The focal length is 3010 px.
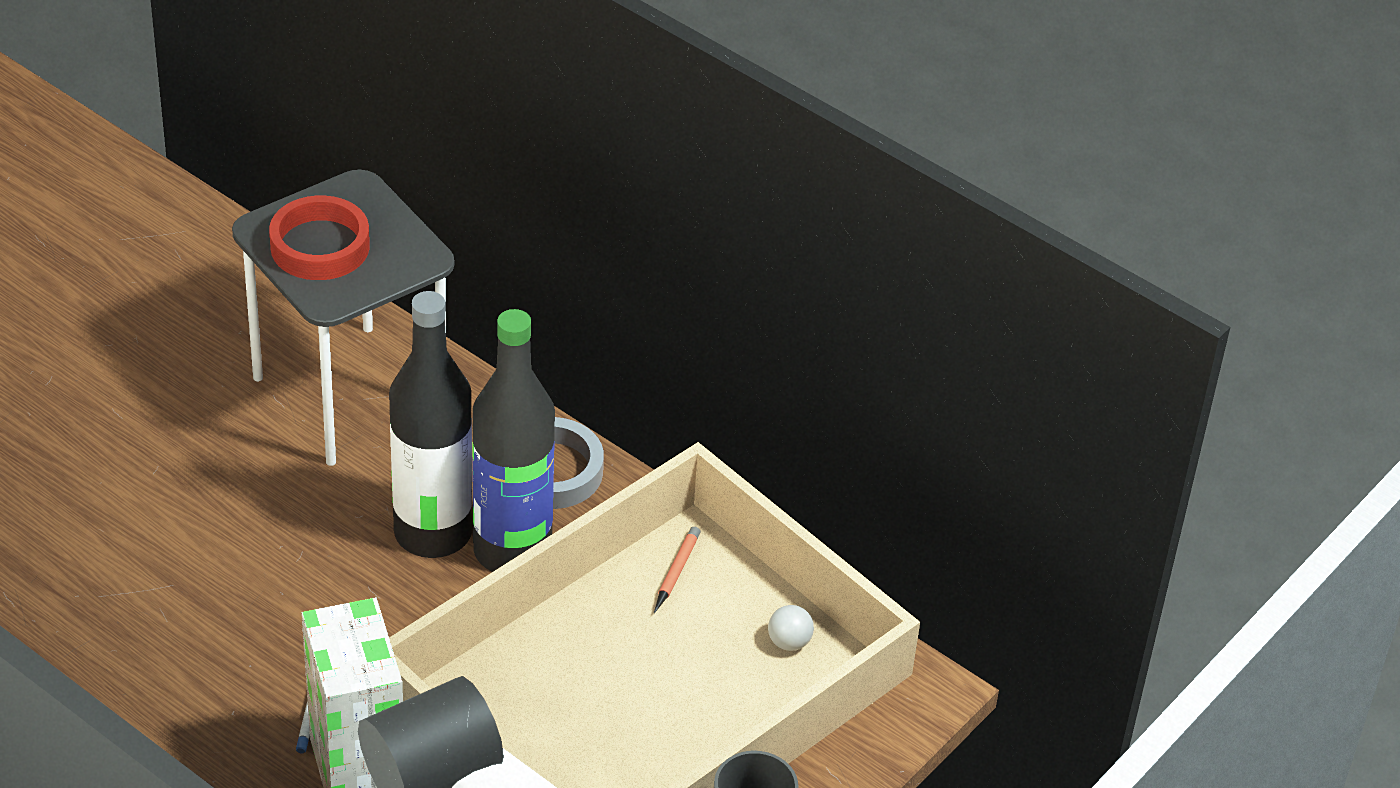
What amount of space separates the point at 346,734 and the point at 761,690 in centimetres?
41.6

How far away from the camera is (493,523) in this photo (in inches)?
111.20

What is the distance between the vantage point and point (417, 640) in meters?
2.728

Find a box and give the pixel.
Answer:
[346, 685]

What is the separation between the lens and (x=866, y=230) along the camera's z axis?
118.90 inches

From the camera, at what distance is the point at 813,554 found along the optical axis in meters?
2.820

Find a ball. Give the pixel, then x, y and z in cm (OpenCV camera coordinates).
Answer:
[790,627], at (8.4, 21.7, 278.9)

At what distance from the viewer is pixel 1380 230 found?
442.8 centimetres

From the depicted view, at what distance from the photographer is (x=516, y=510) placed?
2.806 meters

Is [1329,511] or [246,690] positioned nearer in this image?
[246,690]

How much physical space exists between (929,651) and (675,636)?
0.786 ft

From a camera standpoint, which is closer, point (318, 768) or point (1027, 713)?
point (318, 768)

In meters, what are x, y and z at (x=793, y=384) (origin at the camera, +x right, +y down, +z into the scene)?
(0.101, -0.010, 3.237)

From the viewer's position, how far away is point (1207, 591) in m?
3.907

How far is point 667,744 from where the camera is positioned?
2733 mm

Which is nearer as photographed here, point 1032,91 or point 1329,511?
point 1329,511

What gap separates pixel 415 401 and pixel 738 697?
40.4cm

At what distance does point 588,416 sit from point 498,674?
31.00 inches

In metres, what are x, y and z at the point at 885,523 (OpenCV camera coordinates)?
(0.201, 0.141, 3.263)
